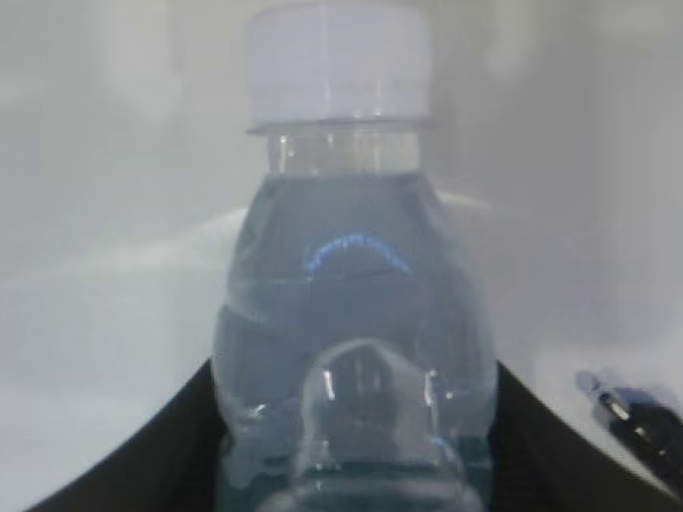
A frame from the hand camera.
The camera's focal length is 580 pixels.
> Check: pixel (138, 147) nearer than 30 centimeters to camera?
Yes
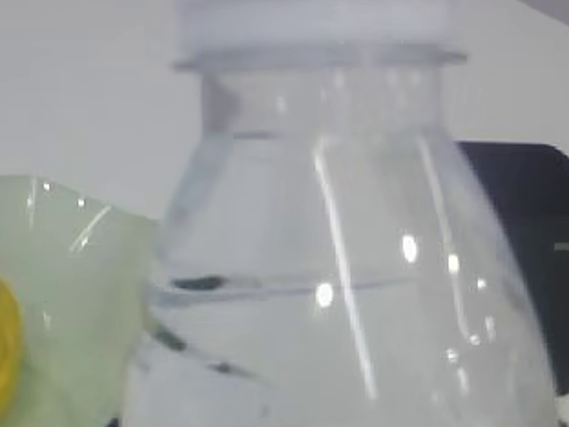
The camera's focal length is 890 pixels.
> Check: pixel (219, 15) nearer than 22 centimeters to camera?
Yes
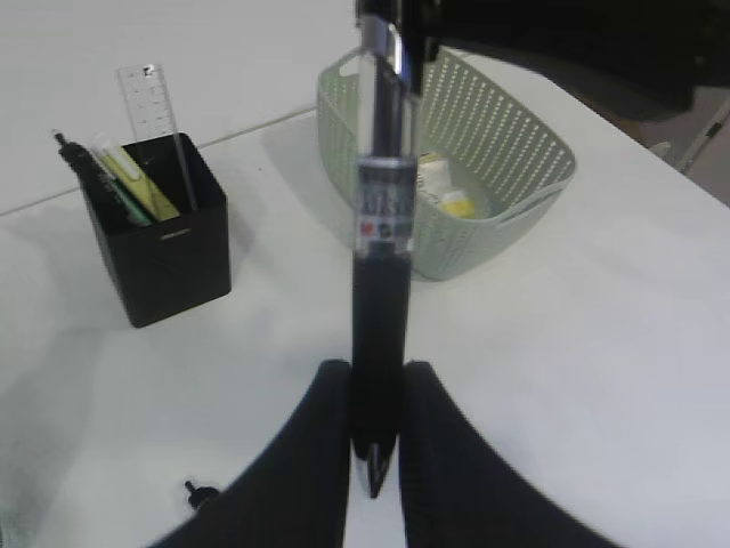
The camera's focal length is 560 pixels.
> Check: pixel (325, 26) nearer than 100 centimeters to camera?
Yes
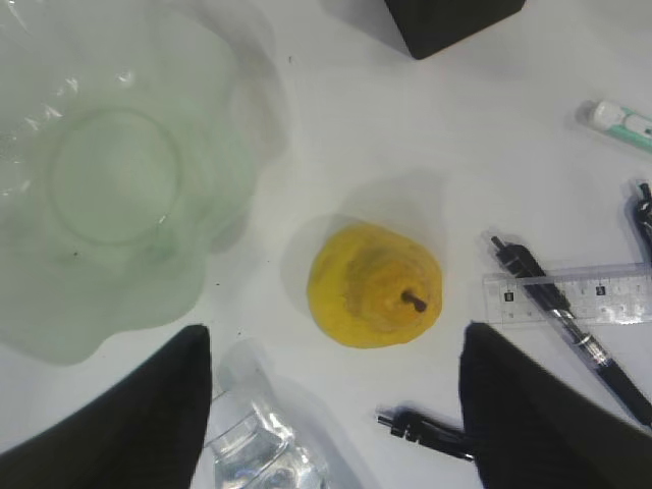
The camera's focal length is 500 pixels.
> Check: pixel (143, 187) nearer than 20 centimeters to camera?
No
